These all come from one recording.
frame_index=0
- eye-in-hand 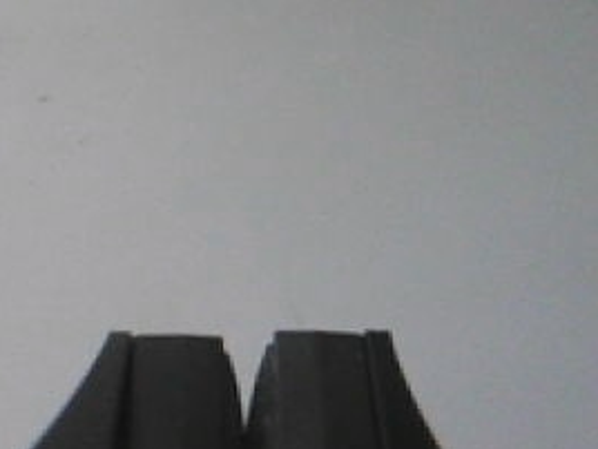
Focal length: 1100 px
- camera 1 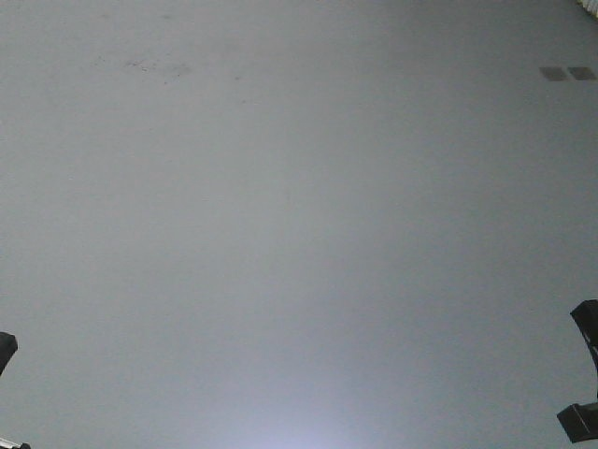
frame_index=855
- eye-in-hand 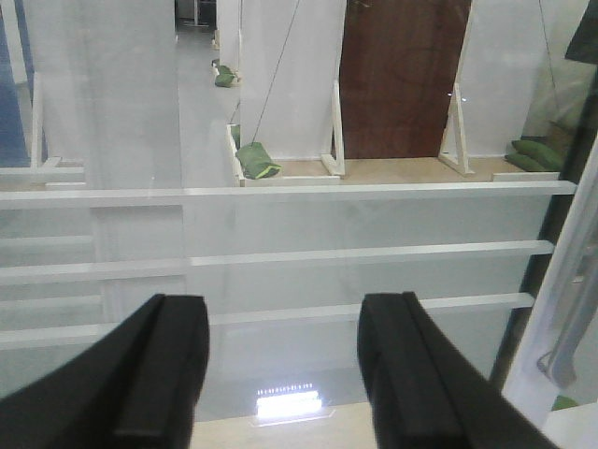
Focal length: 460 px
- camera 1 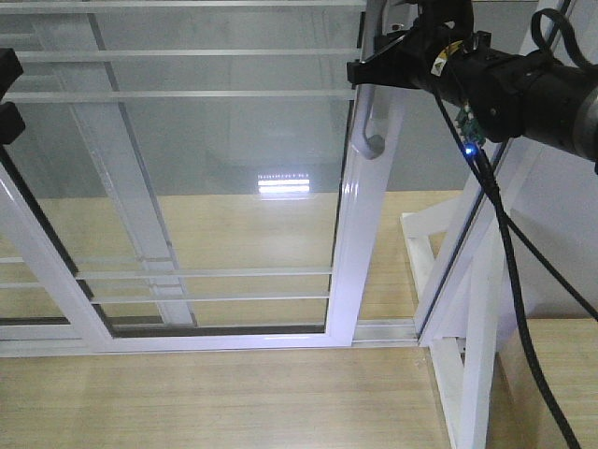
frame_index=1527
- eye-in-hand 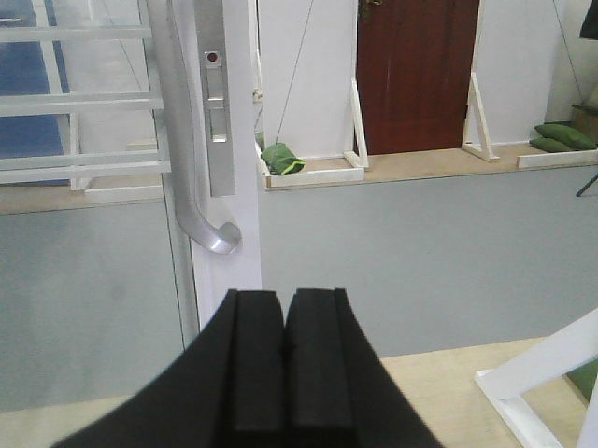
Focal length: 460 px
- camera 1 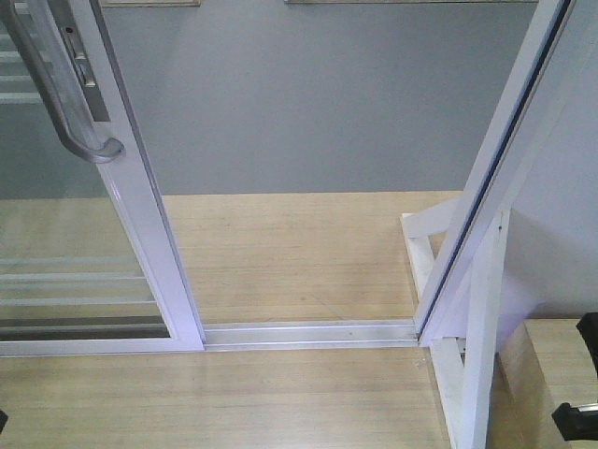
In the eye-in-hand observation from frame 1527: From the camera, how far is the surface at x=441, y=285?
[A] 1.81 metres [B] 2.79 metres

[A]

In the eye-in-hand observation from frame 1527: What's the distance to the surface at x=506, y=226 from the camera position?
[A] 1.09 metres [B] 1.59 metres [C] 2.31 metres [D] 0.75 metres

[C]

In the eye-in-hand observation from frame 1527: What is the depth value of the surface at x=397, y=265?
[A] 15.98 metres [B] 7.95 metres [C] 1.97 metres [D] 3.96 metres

[C]

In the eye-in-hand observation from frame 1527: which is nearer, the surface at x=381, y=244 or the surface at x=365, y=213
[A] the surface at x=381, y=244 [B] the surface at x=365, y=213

[A]

